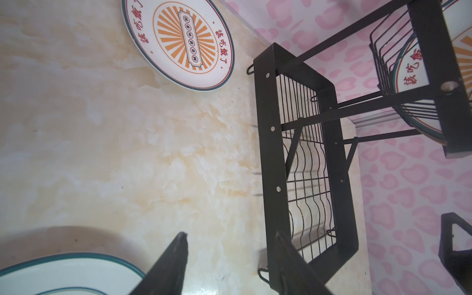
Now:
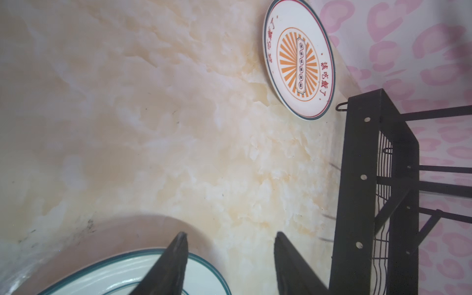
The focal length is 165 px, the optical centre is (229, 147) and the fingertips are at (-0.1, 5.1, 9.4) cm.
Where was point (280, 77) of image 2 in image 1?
[166, 56]
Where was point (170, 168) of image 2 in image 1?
[40, 178]
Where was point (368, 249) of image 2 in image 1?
[284, 190]
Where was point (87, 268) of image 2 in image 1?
out of view
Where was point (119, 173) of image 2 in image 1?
out of view
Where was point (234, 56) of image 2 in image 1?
[98, 45]
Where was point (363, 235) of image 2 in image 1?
[280, 180]
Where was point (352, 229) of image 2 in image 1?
[272, 177]
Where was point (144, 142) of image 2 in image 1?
out of view
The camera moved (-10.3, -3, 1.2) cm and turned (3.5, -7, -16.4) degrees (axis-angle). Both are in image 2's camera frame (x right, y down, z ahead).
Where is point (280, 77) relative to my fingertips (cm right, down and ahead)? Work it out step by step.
In image 1: (166, 56)
Lens distortion: small
Without the rotation = (166, 56) rotated by (-3.5, 7, 16.4) degrees = (214, 61)
Disparity in x = 214 − 280 = -66 px
Pixels from centre = 214 − 229 = -15 px
Depth = (focal length × move right − pixels from centre × move ahead) / disparity = (165 × (-10.3) − (-15) × 1.2) / (-66) = (-1699.5 − (-18)) / (-66) = -1681.5 / (-66) = 25.5 cm
Right of the camera ≈ 7.9 cm
Down from the camera ≈ -10.0 cm
Offset = (right, down, depth) − fingertips = (7.9, -10.0, 25.5) − (-0.1, 5.1, 9.4) = (8.0, -15.1, 16.1) cm
Would the fingertips close on that exact spot? no
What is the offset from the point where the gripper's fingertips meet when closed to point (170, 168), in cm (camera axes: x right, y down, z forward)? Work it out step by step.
In image 1: (40, 178)
Lens distortion: small
Without the rotation = (40, 178) rotated by (-3.5, 7, 16.4) degrees = (78, 138)
Disparity in x = 78 − 170 = -92 px
Pixels from centre = 78 − 229 = -151 px
Depth = (focal length × move right − pixels from centre × move ahead) / disparity = (165 × (-10.3) − (-151) × 1.2) / (-92) = (-1699.5 − (-181.2)) / (-92) = -1518.3 / (-92) = 16.5 cm
Right of the camera ≈ -5.9 cm
Down from the camera ≈ 1.9 cm
Offset = (right, down, depth) − fingertips = (-5.9, 1.9, 16.5) − (-0.1, 5.1, 9.4) = (-5.8, -3.2, 7.1) cm
Would the fingertips close on that exact spot? no
